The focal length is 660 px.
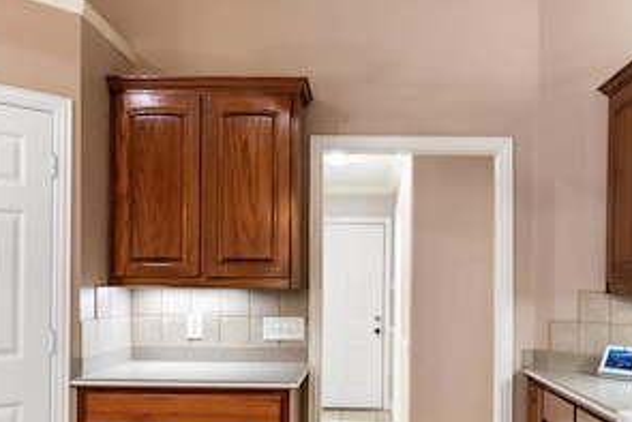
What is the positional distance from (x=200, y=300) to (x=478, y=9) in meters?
2.08

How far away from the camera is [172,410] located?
2.88m

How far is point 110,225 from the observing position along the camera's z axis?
11.0ft

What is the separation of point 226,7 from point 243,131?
0.82 meters

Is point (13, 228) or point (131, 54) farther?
point (131, 54)

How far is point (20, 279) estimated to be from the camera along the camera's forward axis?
2927 millimetres

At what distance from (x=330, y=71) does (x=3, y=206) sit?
1.61 metres

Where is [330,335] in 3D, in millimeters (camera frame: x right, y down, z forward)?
(179, 1337, 7074)

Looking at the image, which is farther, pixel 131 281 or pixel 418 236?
pixel 418 236

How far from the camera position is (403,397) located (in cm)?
504

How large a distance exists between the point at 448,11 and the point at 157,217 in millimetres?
1784

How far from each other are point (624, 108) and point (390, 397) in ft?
15.8

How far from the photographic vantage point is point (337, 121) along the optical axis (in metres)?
3.51

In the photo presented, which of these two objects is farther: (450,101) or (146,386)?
(450,101)

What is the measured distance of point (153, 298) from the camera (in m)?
3.58

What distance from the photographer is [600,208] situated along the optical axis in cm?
305

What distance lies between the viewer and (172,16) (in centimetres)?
375

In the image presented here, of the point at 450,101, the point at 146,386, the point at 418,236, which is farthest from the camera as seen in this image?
the point at 418,236

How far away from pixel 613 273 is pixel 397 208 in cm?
370

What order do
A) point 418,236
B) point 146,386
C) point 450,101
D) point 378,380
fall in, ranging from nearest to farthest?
point 146,386 → point 450,101 → point 418,236 → point 378,380

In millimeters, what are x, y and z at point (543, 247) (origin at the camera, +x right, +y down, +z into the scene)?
(1152, 180, 3207)

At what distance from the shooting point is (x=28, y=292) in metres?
2.94

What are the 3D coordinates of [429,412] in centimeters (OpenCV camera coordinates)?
(78, 139, 439)
